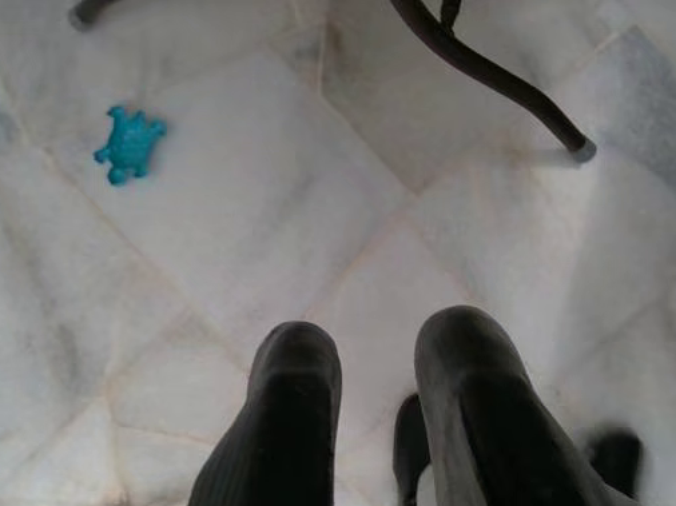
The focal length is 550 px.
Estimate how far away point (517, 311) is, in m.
0.644
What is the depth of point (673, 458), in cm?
64.0
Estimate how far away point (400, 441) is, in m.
0.640
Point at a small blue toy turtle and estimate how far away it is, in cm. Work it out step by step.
Pixel: (134, 136)
Opposite edges: (109, 181), (141, 110)
Size in the image = √((141 - 109)² + (181 - 110)²) = 78 px
Actual size ≈ 9.2 cm
Depth = focal length × actual size / size in the image = 550 × 9.2 / 78 = 64.9 cm
